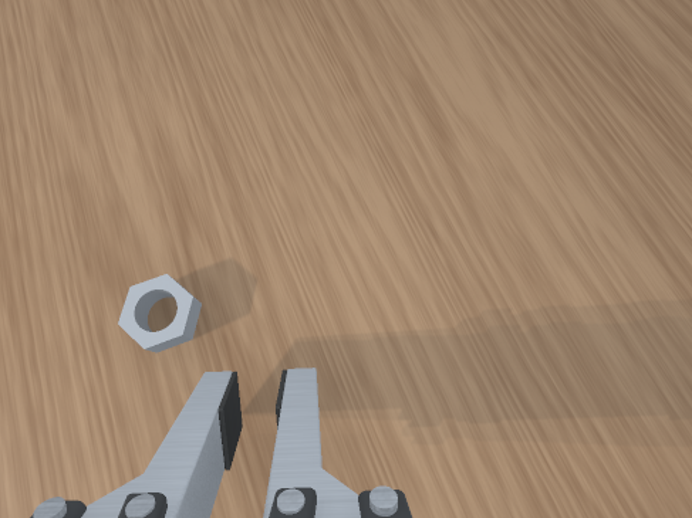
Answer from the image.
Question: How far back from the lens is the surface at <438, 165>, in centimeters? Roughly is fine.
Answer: The camera is 16 cm from the surface at <438, 165>.

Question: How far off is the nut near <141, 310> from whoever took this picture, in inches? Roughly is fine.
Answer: Approximately 5 in.

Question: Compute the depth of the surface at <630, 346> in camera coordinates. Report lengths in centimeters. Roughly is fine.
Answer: Roughly 14 cm.

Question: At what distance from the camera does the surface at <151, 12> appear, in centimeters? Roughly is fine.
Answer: About 17 cm from the camera.

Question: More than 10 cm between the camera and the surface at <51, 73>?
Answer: Yes.

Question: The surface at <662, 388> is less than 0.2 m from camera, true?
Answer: Yes.

